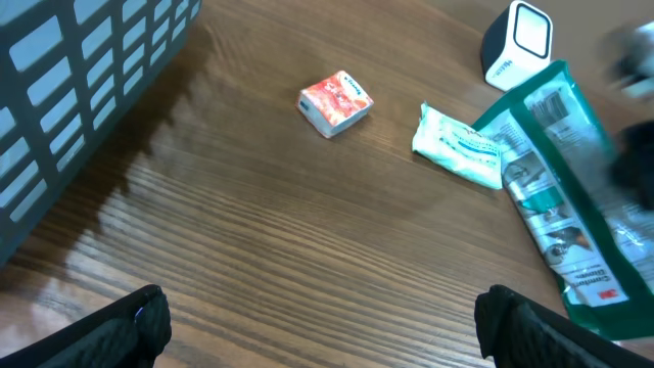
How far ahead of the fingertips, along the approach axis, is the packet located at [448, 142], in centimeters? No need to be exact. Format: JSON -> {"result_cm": 30}
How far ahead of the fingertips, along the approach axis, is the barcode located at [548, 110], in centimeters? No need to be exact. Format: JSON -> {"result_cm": 28}
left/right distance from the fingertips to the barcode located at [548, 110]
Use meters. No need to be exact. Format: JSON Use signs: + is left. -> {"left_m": -0.24}
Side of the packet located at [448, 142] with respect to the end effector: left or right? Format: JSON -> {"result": "right"}
